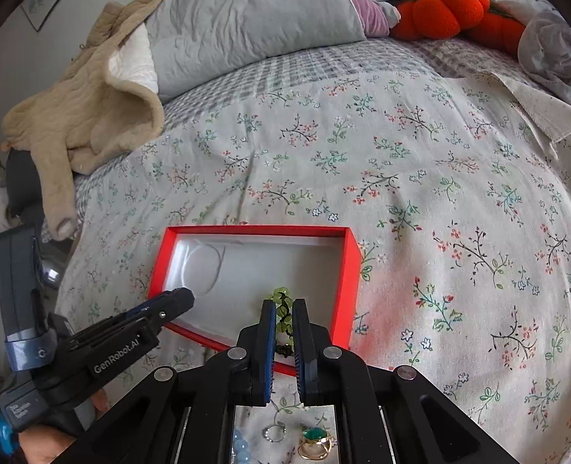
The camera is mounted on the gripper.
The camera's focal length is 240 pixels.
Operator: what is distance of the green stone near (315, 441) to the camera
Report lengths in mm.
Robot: 118 mm
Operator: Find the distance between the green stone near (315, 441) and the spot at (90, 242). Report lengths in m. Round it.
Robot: 0.58 m
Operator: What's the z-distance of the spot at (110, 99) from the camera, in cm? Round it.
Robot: 57 cm
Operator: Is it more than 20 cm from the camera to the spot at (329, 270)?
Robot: No
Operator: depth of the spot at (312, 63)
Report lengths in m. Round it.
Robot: 0.40 m
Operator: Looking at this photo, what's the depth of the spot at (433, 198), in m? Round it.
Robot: 0.20 m
